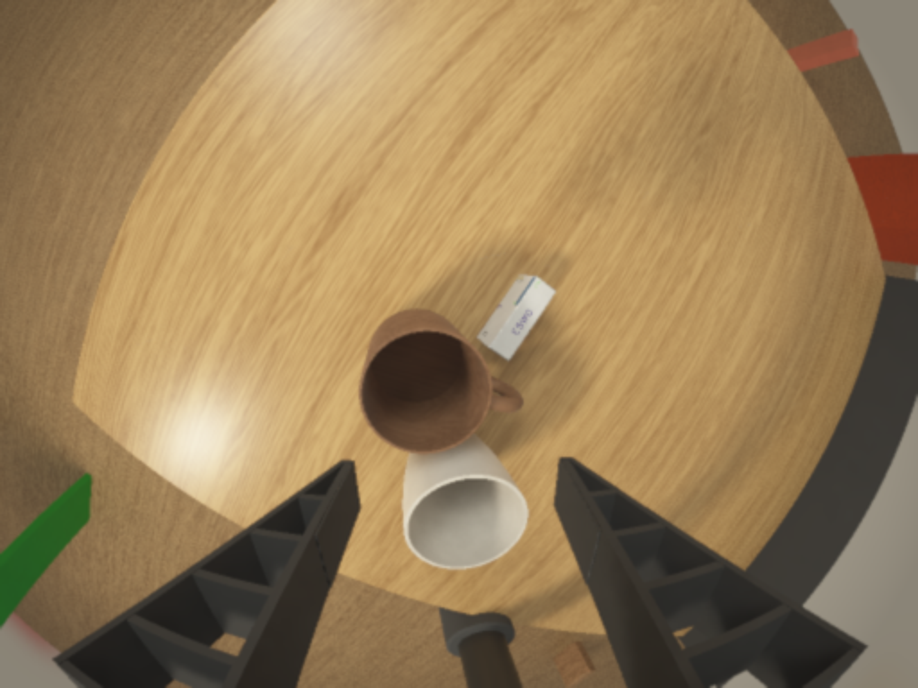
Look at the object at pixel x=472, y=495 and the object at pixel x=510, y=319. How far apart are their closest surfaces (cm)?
About 6.2 cm.
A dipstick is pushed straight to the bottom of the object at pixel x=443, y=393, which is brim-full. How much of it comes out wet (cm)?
About 8.2 cm.
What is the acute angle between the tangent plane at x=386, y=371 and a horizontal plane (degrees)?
About 1°.
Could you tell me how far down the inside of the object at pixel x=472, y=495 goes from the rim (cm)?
About 9.4 cm.
